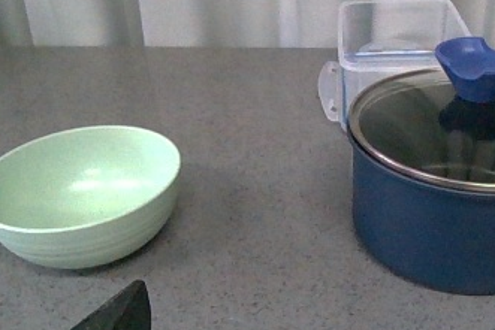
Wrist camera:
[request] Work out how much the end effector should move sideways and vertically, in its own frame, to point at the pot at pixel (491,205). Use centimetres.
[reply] To line the gripper up with the pot at pixel (491,205) in its own frame, it should move 8.1cm to the right and 12.1cm down.
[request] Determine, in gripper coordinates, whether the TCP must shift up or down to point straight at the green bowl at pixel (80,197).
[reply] In the gripper's own frame, the vertical direction toward the green bowl at pixel (80,197) is down.
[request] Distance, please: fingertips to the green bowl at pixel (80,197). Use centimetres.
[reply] Right now, the green bowl is 41.4cm from the gripper tips.
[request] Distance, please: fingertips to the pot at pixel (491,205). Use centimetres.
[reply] Right now, the pot is 25.3cm from the gripper tips.
